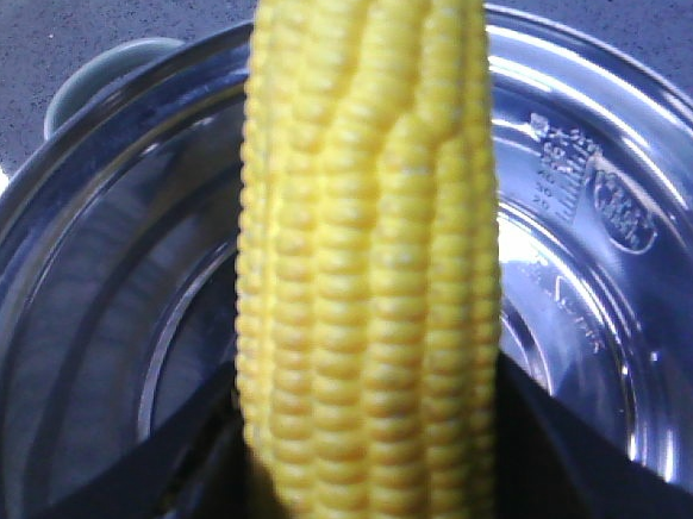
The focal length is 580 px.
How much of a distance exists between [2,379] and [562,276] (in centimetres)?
18.8

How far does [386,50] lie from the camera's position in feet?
0.277

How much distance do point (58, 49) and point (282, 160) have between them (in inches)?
16.81

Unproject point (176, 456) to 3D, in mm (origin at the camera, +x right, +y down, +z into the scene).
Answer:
(-22, 25, 76)

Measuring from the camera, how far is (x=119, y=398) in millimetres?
219

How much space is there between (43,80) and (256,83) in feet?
1.310

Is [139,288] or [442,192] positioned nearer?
[442,192]

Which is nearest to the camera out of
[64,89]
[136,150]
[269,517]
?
[269,517]

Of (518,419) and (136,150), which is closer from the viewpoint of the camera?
(518,419)

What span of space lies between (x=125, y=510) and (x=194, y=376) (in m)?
0.186

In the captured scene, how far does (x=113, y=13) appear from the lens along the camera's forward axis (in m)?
0.444

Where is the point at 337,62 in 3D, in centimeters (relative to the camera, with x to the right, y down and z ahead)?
(-0.1, -2.8, 8.4)

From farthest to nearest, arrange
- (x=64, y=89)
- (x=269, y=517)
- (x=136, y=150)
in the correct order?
(x=64, y=89)
(x=136, y=150)
(x=269, y=517)

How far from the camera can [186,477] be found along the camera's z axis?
0.247 feet

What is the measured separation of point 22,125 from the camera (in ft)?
1.330

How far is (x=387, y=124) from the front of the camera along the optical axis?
8.5cm

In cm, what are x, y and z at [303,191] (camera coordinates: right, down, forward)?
(-0.6, -1.0, 8.5)

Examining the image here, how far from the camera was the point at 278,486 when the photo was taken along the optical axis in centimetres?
8.4

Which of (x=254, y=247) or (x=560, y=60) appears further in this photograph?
(x=560, y=60)

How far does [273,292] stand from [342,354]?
0.014m

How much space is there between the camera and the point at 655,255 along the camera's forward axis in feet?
0.571

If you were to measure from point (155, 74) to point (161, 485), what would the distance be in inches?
6.77

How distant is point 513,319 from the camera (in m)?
0.231
